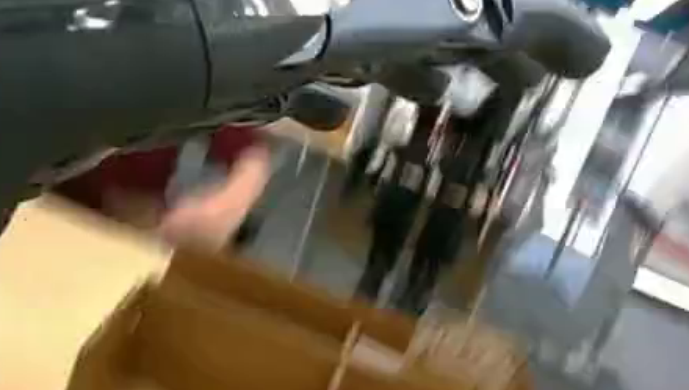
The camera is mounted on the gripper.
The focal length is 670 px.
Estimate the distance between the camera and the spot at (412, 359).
That's 30.9 centimetres.

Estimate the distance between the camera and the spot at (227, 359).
That's 31.1 centimetres.

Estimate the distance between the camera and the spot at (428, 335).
That's 30.8 centimetres.

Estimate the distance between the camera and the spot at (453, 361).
That's 30.5 centimetres.

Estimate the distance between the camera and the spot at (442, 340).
That's 30.6 centimetres.

